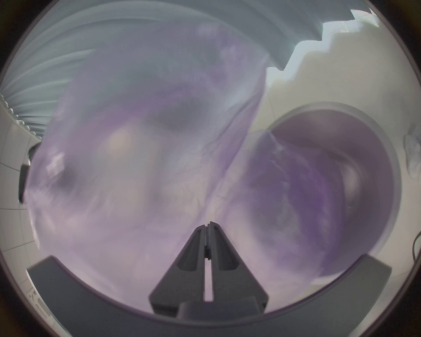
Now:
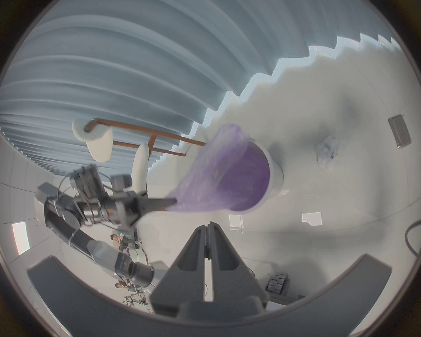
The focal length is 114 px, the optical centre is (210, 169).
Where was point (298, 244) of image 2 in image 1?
out of view
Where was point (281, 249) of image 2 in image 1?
out of view
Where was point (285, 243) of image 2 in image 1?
out of view
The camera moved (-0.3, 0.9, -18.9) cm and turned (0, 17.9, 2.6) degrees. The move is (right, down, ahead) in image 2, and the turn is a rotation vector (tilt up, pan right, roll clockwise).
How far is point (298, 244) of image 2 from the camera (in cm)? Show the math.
Same point in image 1: out of view, so can't triangulate
Depth by eye ≈ 32.6 cm
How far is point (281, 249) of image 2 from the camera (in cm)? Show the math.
Same point in image 1: out of view, so can't triangulate
Depth by eye ≈ 37.1 cm
